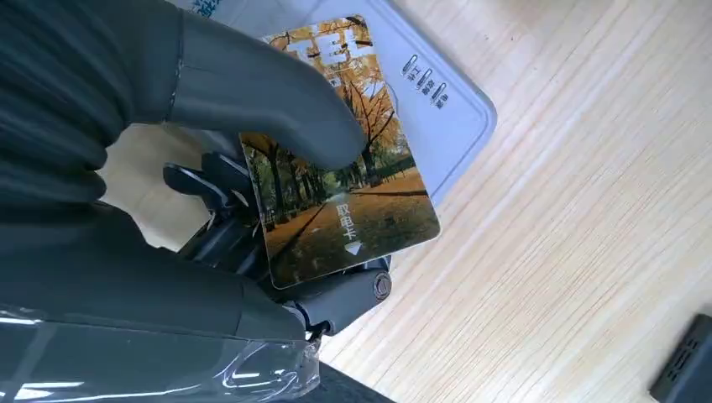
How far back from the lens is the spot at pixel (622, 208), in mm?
About 204 mm.
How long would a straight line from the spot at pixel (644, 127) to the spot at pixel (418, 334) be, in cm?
About 16 cm.
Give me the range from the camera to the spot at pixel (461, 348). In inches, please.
About 8 in.
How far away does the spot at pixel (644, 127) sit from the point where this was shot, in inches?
About 7 in.
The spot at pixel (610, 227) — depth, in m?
About 0.21 m.
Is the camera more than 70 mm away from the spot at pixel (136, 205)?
Yes.
